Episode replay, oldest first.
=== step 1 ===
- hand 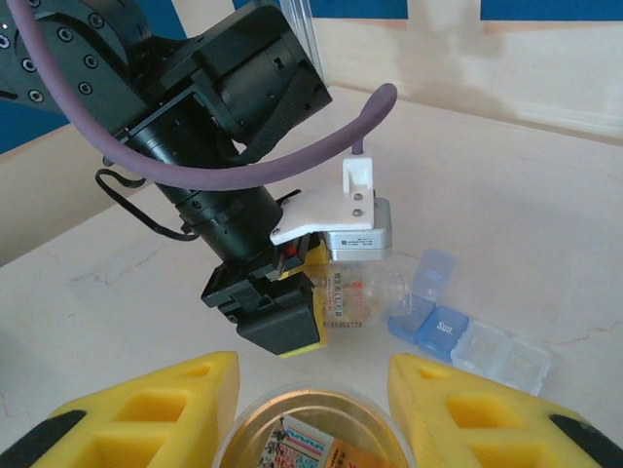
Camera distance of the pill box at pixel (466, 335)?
290 millimetres.
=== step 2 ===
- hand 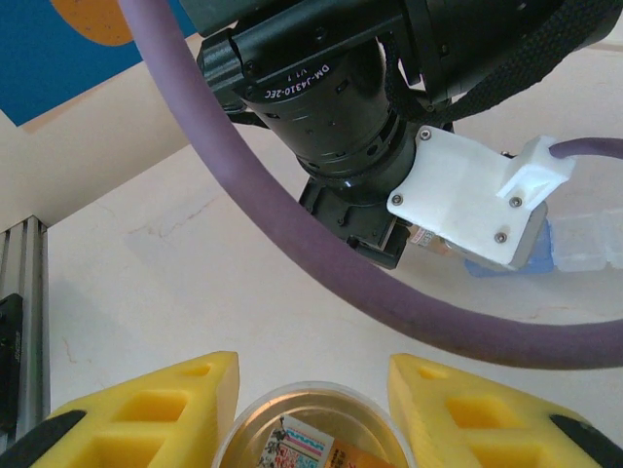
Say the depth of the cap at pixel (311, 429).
81 millimetres.
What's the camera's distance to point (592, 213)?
298 millimetres.
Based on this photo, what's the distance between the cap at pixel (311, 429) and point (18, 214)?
720 millimetres.
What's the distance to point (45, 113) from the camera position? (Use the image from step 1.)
592 millimetres.
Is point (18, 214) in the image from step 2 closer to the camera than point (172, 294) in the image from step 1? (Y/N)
N.
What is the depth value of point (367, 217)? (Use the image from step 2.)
221 millimetres.
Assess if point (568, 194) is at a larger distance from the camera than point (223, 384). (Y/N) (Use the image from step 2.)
Y.
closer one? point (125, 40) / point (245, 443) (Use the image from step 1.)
Point (245, 443).
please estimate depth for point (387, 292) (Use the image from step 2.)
60 millimetres.
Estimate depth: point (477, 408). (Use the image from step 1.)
71 millimetres.
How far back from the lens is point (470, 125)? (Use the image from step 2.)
431 millimetres.
